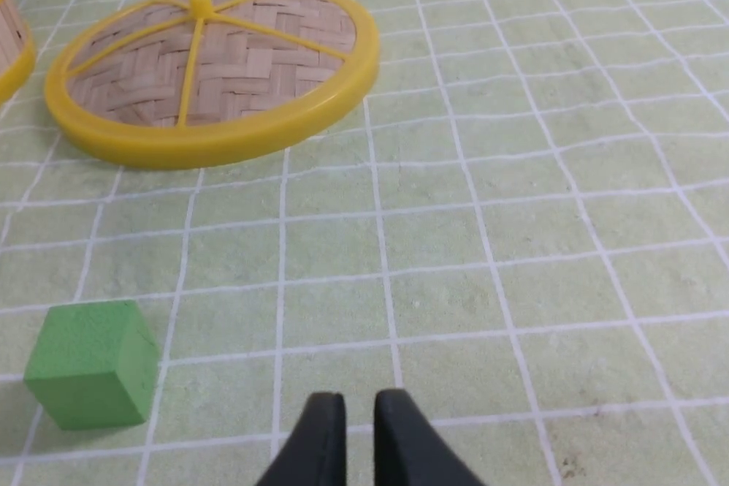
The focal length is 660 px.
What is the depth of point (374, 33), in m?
0.438
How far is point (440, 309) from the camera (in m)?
0.285
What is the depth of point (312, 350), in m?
0.276
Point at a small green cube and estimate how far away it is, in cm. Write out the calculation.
Position in the image: (90, 375)
Endpoints: (25, 370), (158, 361)
Size in pixels = sqrt((158 - 25)^2 + (370 - 361)^2) = 133 px
True size ≈ 5.1 cm
Depth = focal length * true size / size in pixels = 660 * 5.1 / 133 = 25.3 cm
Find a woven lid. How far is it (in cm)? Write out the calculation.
Position in the image: (275, 42)
Endpoints: (69, 65), (346, 54)
Size in pixels = sqrt((346 - 69)^2 + (65 - 54)^2) = 277 px
True size ≈ 18.5 cm
Depth = focal length * true size / size in pixels = 660 * 18.5 / 277 = 44.1 cm
